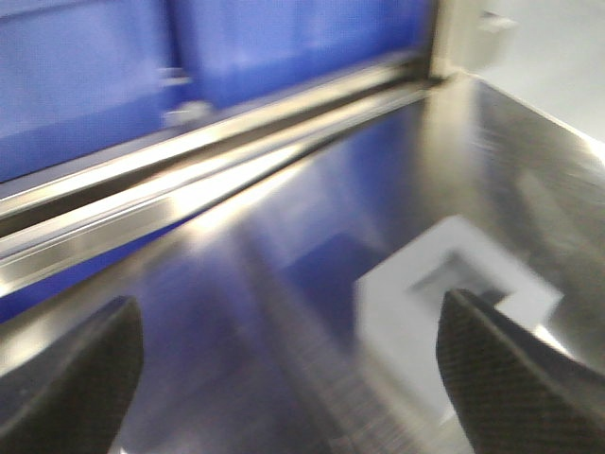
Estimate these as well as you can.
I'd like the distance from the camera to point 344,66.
62.0 cm
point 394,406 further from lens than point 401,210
no
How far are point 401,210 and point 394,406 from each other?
19.8 cm
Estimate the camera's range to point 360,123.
58.5 cm
